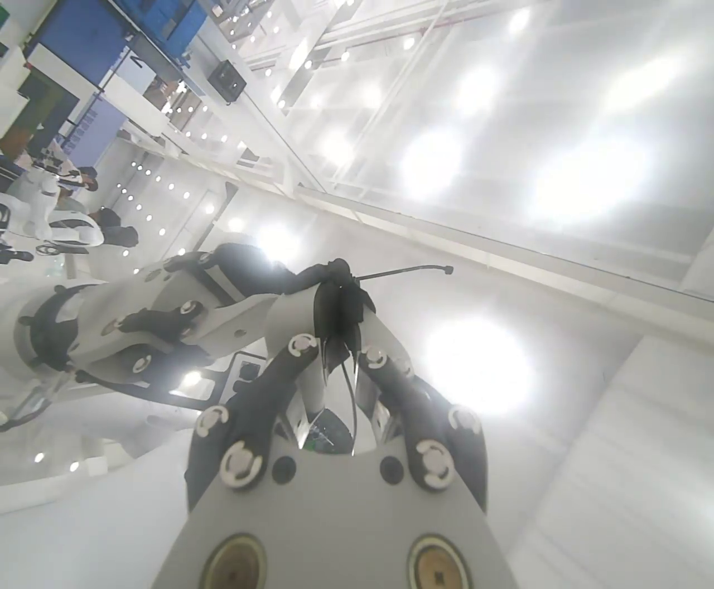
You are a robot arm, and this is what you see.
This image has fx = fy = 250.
[INFO] sensor-to-spot at pixel (121, 373) distance: 0.5 feet
[INFO] the spot at pixel (576, 117) distance from lens: 7.5 feet
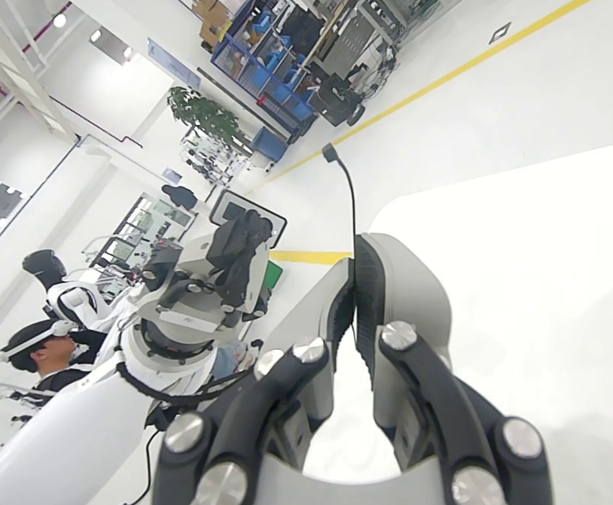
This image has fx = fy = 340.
[INFO] sensor-to-spot at pixel (67, 288) distance: 8.2 feet
[INFO] the spot at pixel (187, 15) distance from lens: 14.3 feet
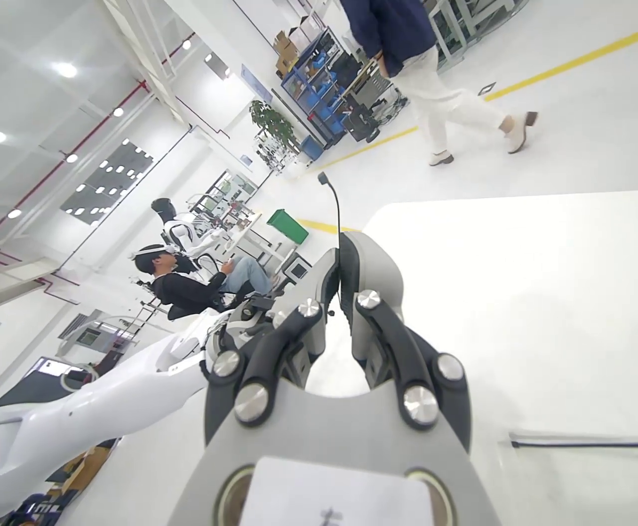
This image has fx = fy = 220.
[INFO] sensor-to-spot at pixel (170, 53) distance: 15.6 feet
[INFO] the spot at pixel (419, 231) distance from lens: 1.5 feet
